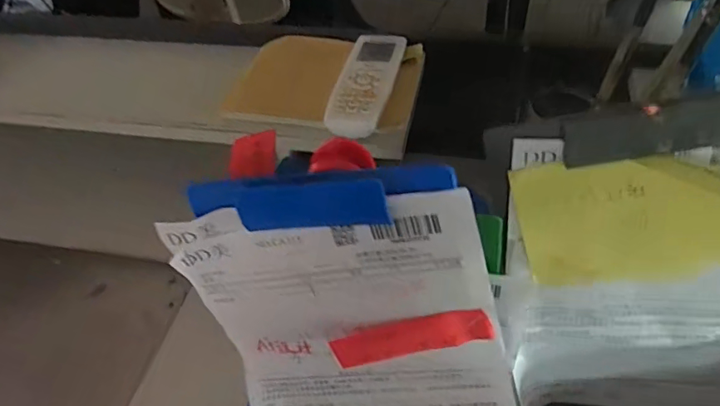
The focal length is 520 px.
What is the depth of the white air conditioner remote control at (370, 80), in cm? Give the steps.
Edges: (386, 35), (341, 137)
Real size parallel to the image plane ≈ 10.5 cm
Apparent size = sqrt((386 - 341)^2 + (137 - 35)^2) = 111 px
Distance = focal length * real size / apparent size = 520 * 10.5 / 111 = 49.2 cm
